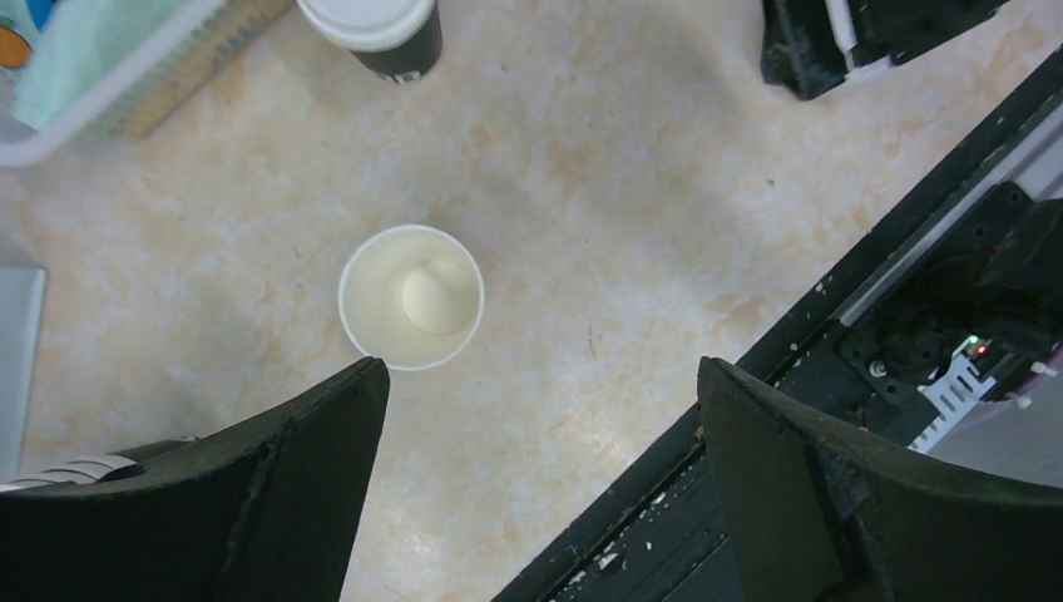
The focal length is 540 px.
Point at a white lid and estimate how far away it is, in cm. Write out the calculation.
Position in the image: (366, 25)
Endpoints: (314, 25), (421, 25)
Apparent size = 421 - 314 = 107 px
Actual size ≈ 6.4 cm
Depth = focal length * actual size / apparent size = 540 * 6.4 / 107 = 32.3 cm
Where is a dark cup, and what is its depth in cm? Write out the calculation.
Position in the image: (400, 65)
Endpoints: (374, 71), (442, 33)
Apparent size = sqrt((442 - 374)^2 + (71 - 33)^2) = 78 px
Actual size ≈ 5.7 cm
Depth = focal length * actual size / apparent size = 540 * 5.7 / 78 = 39.5 cm
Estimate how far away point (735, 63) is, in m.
0.440
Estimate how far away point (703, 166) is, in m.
0.441
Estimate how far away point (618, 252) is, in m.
0.441
